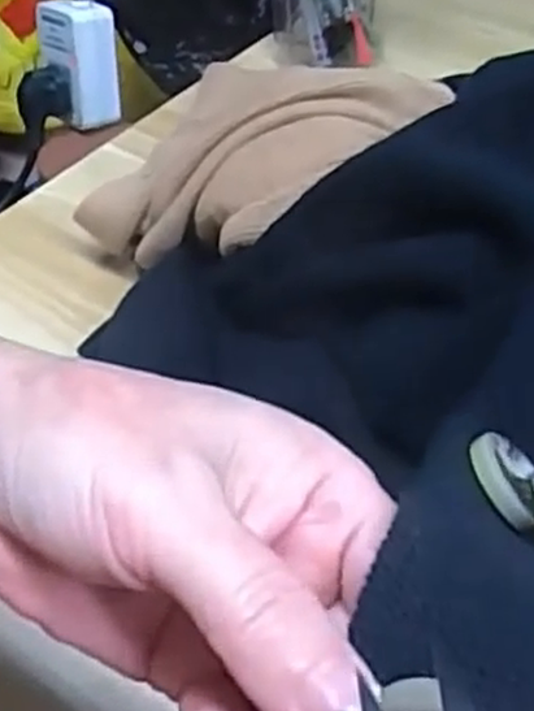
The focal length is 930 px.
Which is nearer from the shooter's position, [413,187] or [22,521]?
[22,521]

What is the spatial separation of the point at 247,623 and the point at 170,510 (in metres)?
0.024

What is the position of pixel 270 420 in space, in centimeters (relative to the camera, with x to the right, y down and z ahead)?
(0.1, 1.3, 19.6)

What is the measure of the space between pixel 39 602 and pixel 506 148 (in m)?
0.233

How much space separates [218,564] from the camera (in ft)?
0.540

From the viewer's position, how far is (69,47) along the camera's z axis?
66.9 cm

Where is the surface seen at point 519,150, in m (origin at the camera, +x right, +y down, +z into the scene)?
(0.094, -0.076, 0.338)

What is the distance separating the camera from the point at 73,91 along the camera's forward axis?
67.8 cm

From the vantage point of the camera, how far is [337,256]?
367 mm

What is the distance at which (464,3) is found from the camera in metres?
0.728

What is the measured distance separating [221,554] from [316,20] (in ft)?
1.744

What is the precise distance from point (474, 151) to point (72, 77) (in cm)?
41.9

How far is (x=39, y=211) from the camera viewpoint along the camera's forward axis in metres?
0.576

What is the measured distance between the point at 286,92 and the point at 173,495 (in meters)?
0.303

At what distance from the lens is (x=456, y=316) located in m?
0.329

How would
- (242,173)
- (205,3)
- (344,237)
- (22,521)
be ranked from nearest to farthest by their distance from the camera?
1. (22,521)
2. (344,237)
3. (242,173)
4. (205,3)

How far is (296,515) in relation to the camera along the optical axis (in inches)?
7.37

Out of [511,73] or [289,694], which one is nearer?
[289,694]

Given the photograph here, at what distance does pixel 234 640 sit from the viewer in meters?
0.161

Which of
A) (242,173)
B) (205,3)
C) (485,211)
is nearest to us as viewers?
(485,211)

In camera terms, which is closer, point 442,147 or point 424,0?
point 442,147

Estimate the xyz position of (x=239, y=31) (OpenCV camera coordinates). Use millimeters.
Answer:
(-21, -255, 716)

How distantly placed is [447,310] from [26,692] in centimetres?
22.3
